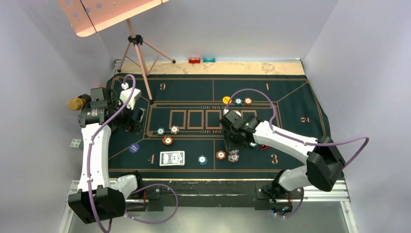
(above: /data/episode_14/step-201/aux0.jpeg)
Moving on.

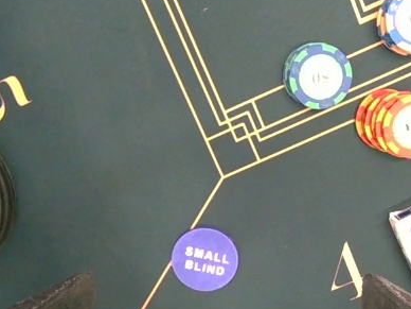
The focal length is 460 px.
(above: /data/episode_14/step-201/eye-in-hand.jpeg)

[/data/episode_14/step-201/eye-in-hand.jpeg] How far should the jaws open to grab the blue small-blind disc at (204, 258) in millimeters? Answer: 49
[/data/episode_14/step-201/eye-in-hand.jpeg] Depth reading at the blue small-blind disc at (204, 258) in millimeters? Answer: 326
